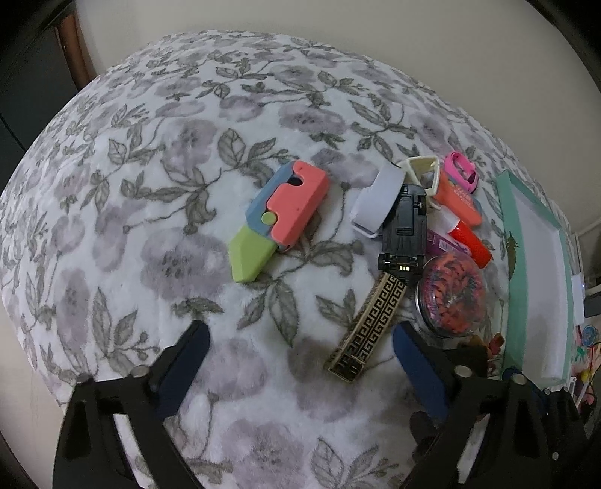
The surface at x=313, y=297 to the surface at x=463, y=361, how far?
12.3 cm
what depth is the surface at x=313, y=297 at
16.3 cm
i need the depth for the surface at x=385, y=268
16.8 cm
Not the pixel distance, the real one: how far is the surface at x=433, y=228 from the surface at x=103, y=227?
31.4 cm
